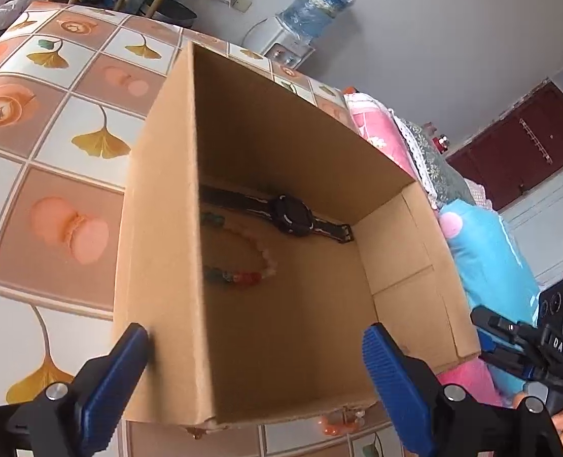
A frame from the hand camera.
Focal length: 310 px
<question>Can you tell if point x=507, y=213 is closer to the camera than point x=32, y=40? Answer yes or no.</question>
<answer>no</answer>
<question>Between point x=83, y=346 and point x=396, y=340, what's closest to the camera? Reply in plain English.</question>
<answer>Point x=83, y=346, I think.</answer>
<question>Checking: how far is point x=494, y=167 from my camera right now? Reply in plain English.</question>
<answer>Estimated at 236.0 centimeters.</answer>
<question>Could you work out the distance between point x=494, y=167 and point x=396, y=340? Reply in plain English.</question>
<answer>About 284.1 centimeters.</answer>
